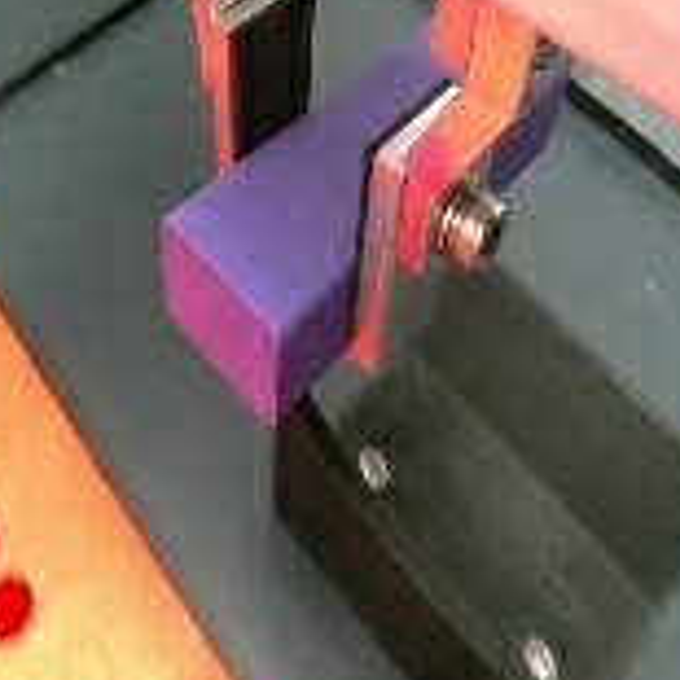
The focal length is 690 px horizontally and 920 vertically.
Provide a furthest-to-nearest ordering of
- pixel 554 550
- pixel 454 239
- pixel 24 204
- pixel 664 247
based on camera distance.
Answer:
pixel 664 247, pixel 24 204, pixel 554 550, pixel 454 239

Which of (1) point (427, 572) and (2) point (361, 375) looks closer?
(1) point (427, 572)

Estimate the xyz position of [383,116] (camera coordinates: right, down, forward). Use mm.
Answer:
(9, -37, 156)

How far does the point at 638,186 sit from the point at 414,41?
0.216 metres

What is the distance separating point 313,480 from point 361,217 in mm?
103

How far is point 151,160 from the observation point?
1.066ft

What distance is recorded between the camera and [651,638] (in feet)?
0.830

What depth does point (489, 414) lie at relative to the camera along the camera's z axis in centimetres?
27.4

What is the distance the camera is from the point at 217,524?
25.2 cm

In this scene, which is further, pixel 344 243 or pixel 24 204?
pixel 24 204

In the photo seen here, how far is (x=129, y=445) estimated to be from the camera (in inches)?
10.32

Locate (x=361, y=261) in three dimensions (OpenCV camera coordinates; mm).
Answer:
(4, -11, 126)

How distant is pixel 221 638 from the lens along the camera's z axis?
23.5cm

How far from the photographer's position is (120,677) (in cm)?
17.9

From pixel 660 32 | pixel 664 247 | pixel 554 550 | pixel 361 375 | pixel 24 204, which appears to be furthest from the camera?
pixel 664 247

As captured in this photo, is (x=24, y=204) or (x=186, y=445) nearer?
(x=186, y=445)

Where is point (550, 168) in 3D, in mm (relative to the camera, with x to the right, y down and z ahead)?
(101, -62, 348)

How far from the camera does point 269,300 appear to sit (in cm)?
12.2

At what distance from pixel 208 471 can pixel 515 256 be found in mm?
158

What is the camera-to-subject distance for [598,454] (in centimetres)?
25.7

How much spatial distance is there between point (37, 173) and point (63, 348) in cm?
7.7

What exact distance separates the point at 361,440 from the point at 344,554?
0.162 ft
